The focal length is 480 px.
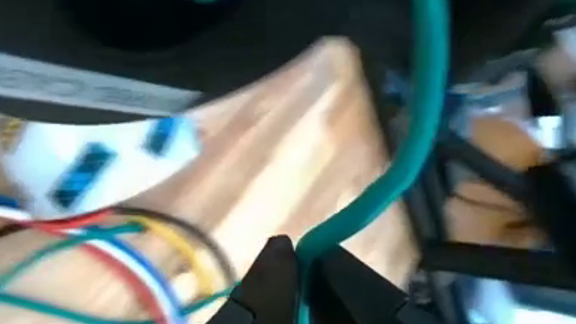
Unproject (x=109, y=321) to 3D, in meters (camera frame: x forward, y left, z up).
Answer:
(0.275, 0.106, -0.095)

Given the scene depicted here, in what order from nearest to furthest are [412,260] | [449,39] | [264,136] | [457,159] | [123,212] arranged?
1. [449,39]
2. [123,212]
3. [264,136]
4. [457,159]
5. [412,260]

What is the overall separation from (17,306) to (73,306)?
3.2 cm

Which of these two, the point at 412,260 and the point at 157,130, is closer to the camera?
the point at 157,130

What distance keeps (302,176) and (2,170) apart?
257 mm

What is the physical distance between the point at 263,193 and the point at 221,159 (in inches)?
2.18

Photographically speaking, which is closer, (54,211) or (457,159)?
(54,211)

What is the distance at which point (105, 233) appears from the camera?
0.262m

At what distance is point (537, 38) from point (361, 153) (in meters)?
0.404

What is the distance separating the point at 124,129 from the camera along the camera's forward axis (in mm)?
180

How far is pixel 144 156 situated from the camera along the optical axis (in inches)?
7.33

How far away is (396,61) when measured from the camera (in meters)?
0.127

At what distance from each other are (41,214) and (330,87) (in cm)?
32.6

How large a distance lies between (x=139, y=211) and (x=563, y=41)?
237 millimetres

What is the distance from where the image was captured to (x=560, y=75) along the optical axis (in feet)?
0.373

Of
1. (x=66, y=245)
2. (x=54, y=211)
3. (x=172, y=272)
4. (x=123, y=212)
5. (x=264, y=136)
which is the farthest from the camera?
(x=264, y=136)

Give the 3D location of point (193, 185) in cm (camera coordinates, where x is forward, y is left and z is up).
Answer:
(32.7, 6.6, -1.6)

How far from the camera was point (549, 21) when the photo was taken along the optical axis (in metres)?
0.114

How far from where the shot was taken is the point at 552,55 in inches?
4.51

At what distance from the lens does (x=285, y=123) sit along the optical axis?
0.411 m

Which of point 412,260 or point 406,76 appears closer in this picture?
point 406,76

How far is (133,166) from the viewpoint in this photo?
0.603ft

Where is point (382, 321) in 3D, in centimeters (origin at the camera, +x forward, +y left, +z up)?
(6.6, -1.3, -2.2)
